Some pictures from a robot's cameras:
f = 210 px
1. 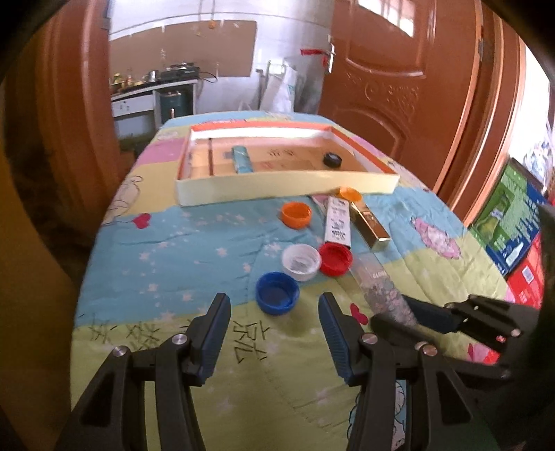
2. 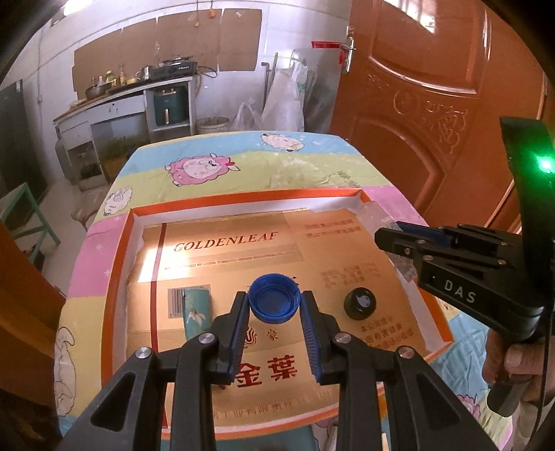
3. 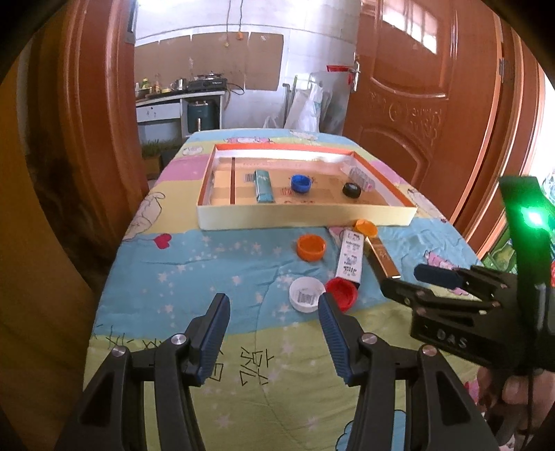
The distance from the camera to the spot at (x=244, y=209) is 22.0 cm.
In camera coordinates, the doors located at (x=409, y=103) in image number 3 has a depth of 57.1 cm.
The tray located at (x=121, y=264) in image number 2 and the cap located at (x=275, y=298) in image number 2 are 16.0 cm apart.
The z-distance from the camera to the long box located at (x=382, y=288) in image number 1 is 14.6 cm.
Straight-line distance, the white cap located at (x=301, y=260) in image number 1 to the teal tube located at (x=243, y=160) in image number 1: 17.2 cm.
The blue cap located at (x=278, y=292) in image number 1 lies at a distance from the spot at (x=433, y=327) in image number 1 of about 12.4 cm.
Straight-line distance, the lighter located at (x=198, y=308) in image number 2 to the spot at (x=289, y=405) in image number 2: 10.6 cm.
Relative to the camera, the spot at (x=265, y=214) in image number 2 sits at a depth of 25.9 cm.
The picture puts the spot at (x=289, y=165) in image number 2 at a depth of 35.8 cm.
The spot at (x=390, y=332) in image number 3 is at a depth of 15.6 cm.
